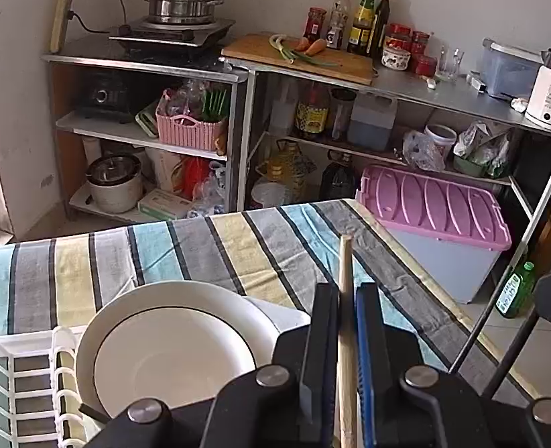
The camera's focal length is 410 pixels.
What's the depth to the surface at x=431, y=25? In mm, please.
1315 millimeters

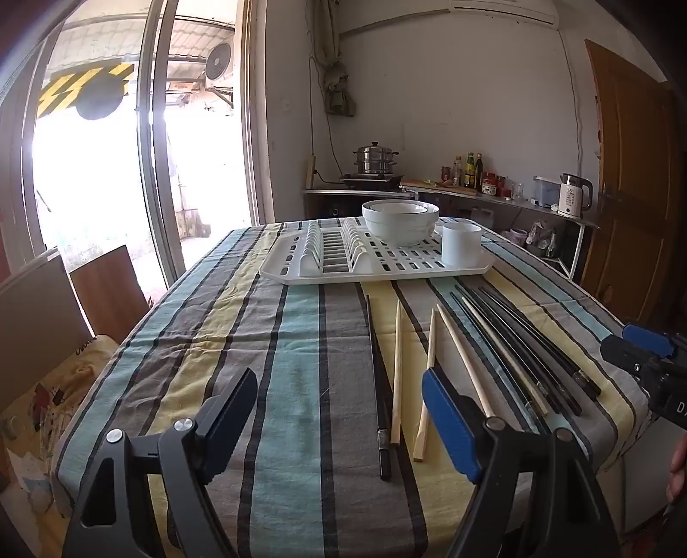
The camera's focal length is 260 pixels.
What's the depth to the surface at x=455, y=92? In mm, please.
1262 millimeters

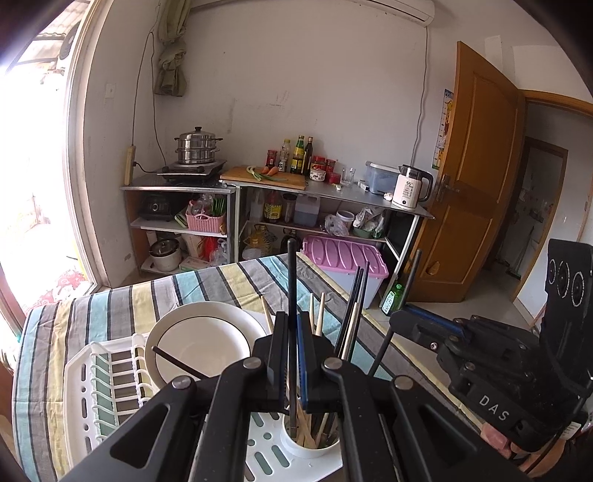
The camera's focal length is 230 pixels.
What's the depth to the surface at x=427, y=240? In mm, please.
1316 millimeters

